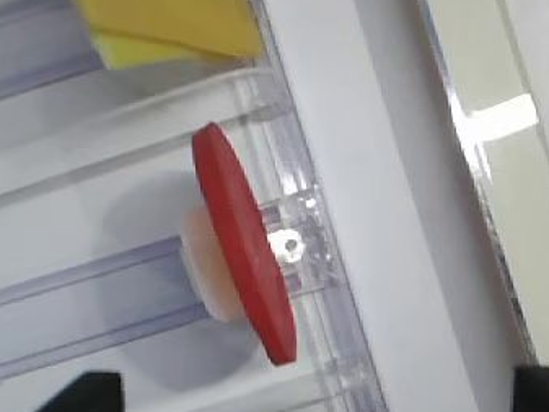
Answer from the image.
Query: I'd like the distance from the camera to point <194, 18>.
A) 28 cm
B) 47 cm
Result: A
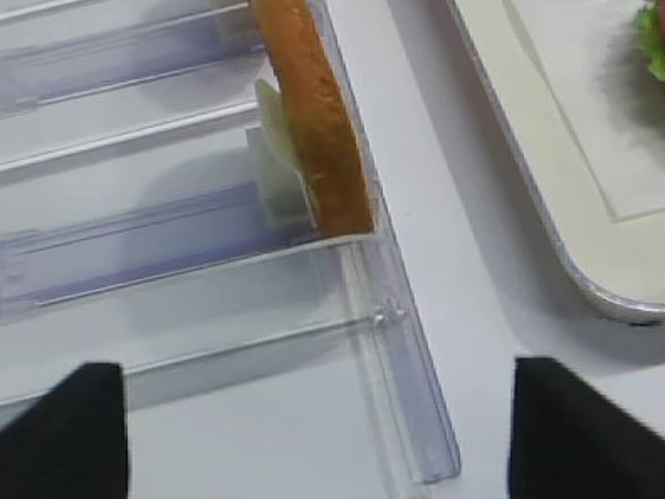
Query: I'd like the distance from the camera to point <106, 242>.
A) 20 cm
B) 35 cm
Result: B
